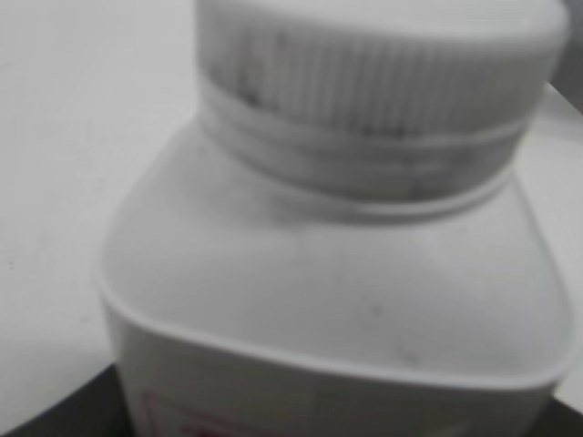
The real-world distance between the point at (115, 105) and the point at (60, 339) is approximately 17 centimetres.
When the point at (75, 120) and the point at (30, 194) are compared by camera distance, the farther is the point at (75, 120).
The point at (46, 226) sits 18 centimetres from the camera.
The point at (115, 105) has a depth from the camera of 28 centimetres.
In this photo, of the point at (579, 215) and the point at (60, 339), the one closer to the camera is the point at (60, 339).
